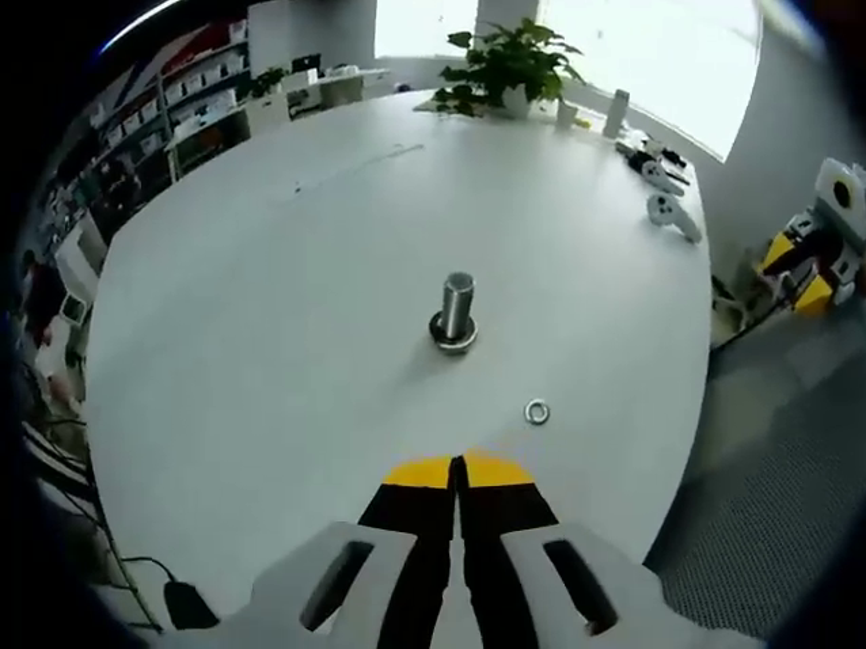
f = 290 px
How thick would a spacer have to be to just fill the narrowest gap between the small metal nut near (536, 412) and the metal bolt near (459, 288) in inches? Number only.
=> 2.7
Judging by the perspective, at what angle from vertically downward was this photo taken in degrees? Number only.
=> 35
